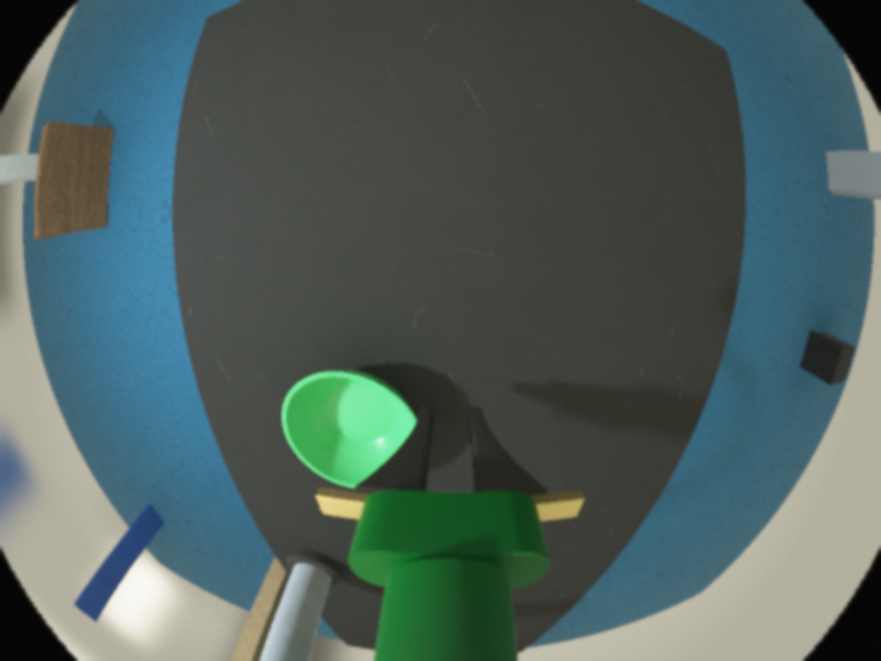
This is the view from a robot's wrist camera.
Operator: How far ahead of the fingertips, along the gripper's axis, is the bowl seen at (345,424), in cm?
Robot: Around 5.4 cm to go.
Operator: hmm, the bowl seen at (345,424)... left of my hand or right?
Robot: Hmm, left.
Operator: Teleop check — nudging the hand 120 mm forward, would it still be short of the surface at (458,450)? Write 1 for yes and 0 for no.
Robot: 0
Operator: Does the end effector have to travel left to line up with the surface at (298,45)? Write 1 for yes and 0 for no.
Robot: 1
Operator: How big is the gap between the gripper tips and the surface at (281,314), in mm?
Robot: approx 156 mm
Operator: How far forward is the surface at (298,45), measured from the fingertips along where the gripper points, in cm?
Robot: Estimated 6.8 cm.
